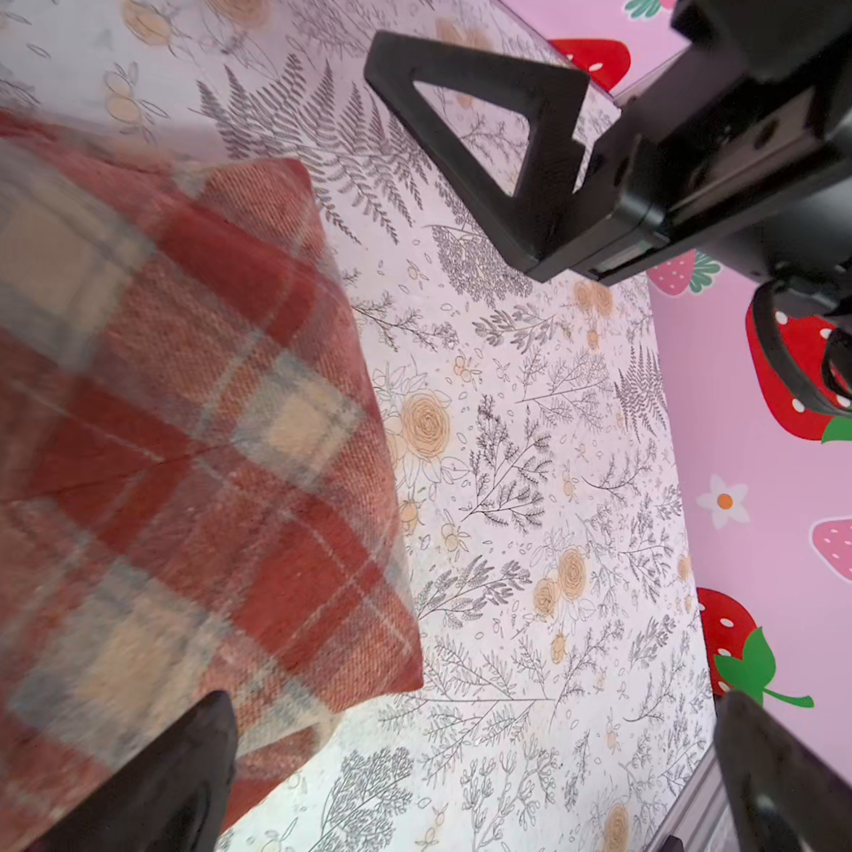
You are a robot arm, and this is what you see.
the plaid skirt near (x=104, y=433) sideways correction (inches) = 4.6 left
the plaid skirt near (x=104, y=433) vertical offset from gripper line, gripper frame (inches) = 0.8 up
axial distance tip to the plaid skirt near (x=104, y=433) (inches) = 3.1
